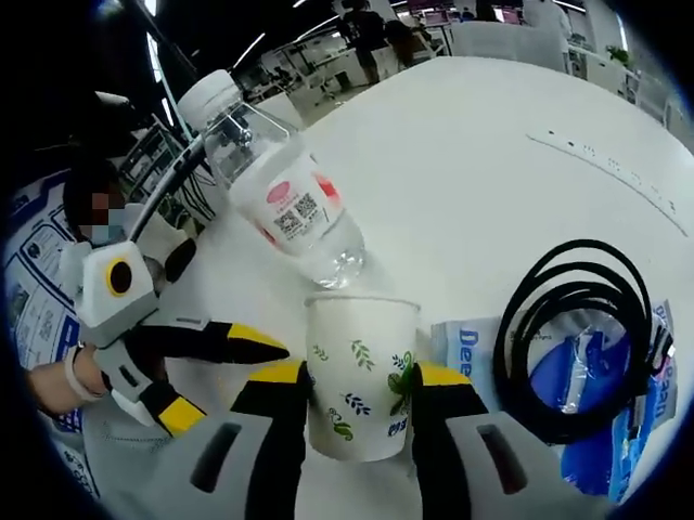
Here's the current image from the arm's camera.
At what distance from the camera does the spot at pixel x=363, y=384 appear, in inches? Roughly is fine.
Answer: 3 inches
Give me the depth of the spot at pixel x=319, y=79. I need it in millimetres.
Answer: 3119 millimetres
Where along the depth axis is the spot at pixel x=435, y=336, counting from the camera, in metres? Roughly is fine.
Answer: 0.12 metres
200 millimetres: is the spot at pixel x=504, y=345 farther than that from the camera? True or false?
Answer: false
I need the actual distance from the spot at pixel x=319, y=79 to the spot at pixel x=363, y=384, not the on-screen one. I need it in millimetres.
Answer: 4613 millimetres
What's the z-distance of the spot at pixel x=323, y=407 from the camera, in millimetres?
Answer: 86 millimetres
